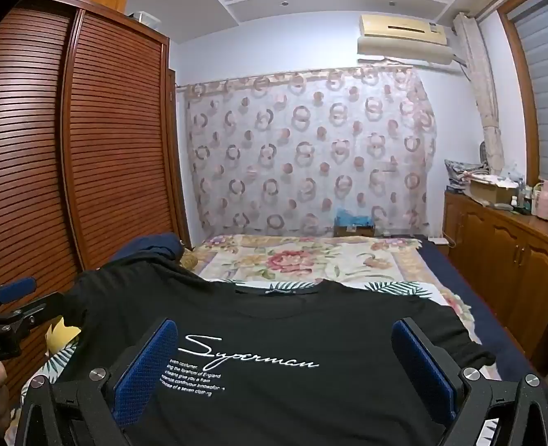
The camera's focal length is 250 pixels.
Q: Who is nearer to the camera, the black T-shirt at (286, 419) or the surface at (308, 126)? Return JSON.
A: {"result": "black T-shirt at (286, 419)"}
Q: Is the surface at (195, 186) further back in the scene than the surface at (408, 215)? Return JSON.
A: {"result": true}
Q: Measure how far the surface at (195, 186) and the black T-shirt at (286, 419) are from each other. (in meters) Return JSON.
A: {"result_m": 2.32}
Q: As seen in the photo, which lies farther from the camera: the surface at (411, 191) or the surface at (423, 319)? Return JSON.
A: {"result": "surface at (411, 191)"}
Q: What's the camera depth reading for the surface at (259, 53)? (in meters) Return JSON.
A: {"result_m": 1.91}
